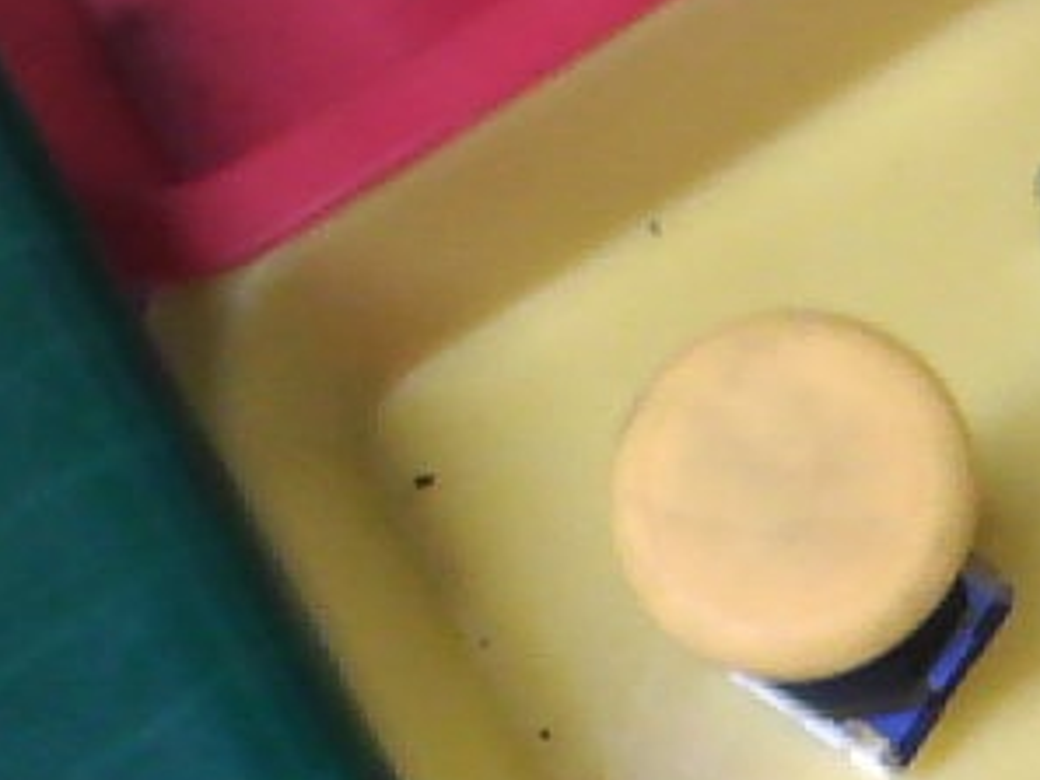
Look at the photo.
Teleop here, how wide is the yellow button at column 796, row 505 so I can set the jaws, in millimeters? Around 37 mm
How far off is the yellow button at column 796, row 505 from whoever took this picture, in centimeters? Around 17.3 cm
